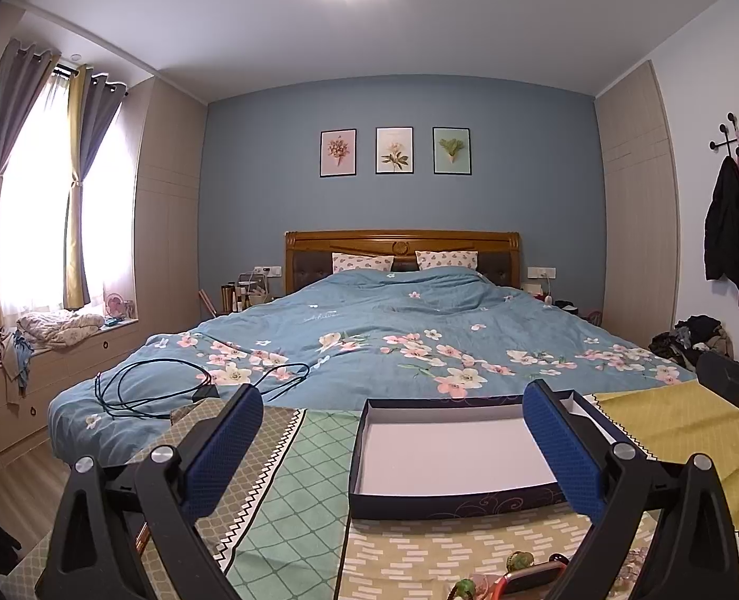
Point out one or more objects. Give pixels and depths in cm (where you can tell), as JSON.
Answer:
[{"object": "orange band", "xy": [515, 590]}, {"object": "bed", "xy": [415, 332], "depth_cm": 101.3}, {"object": "patchwork cloth", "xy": [294, 485], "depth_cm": 27.7}]

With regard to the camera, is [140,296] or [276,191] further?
[276,191]

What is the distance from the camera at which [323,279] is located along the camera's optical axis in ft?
7.281

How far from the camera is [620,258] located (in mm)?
2016

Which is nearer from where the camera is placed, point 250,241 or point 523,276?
point 523,276

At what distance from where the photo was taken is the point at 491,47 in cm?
168.8

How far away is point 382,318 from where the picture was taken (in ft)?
3.839

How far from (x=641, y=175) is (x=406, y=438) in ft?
8.286

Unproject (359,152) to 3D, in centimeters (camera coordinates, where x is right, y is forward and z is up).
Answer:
(-9.3, 240.6, 117.6)

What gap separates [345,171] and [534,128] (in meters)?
1.627

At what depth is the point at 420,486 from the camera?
0.277 metres

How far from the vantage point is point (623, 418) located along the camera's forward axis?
33.0 cm

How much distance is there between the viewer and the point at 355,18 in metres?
1.484

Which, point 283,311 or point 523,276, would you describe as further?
point 523,276

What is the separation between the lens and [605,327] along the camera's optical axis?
2.246 m

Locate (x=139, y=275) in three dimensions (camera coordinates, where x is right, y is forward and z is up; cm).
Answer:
(-172.8, 197.4, 17.3)

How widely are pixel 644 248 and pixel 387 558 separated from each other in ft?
8.273

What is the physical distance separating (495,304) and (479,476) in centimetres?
159.1
